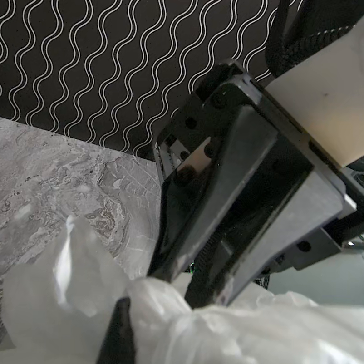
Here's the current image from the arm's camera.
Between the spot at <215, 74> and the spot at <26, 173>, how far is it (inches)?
Straight line: 16.2 inches.

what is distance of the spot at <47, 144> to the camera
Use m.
About 0.532 metres from the camera.

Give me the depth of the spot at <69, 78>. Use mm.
About 552 millimetres from the camera.

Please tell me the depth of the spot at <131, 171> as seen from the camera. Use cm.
I'd estimate 60.3 centimetres.

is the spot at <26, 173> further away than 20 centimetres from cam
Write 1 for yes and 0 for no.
1

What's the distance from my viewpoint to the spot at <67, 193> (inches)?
Depth: 18.9 inches.

